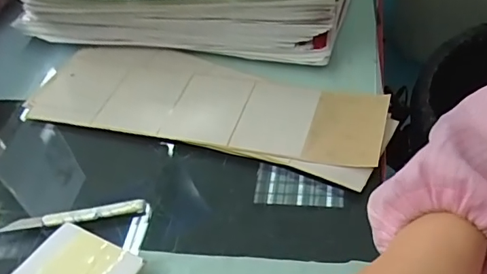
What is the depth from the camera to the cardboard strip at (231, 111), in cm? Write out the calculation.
Edges: (52, 76), (382, 149)
True size parallel to the image plane ≈ 32.2 cm
Size in the image = √((382 - 52)² + (149 - 76)²) = 338 px
Focal length ≈ 490 px
Depth = focal length · true size / size in the image = 490 · 32.2 / 338 = 46.7 cm
